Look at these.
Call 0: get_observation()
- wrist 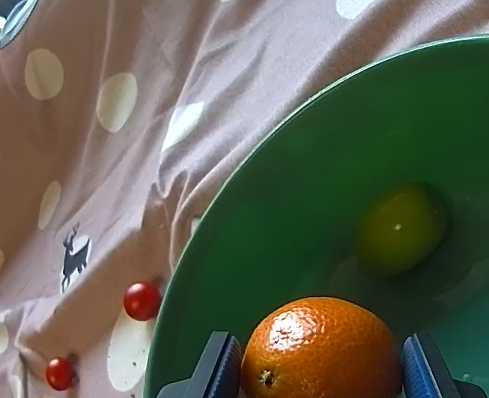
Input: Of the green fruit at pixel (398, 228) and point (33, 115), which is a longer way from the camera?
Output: point (33, 115)
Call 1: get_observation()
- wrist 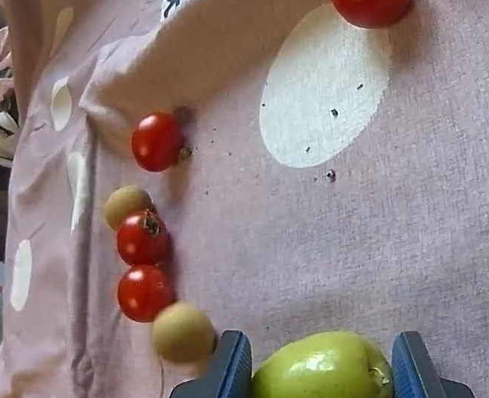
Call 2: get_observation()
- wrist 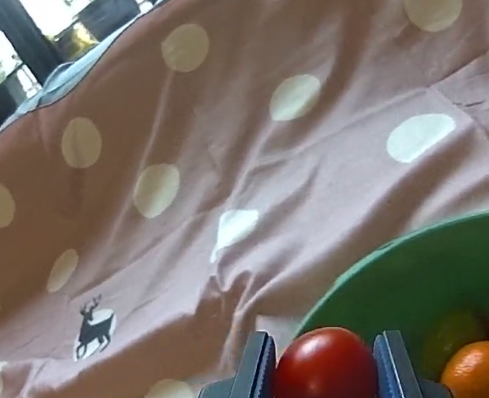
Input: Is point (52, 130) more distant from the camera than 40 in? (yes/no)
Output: no
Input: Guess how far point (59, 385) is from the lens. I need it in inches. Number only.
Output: 15.2
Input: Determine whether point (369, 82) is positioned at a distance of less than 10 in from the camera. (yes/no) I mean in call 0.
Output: yes
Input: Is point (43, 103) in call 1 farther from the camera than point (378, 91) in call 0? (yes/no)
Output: yes
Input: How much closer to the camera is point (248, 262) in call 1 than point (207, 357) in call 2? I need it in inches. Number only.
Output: 6.5
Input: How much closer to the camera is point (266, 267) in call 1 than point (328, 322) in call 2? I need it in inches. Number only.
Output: 2.1
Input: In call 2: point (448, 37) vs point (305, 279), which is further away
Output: point (448, 37)
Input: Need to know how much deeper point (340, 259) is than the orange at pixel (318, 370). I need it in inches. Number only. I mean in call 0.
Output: 4.2
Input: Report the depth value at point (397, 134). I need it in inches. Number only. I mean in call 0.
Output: 6.9
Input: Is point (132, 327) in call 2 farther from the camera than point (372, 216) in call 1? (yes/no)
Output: yes
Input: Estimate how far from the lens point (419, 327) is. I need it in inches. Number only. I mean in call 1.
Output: 4.5
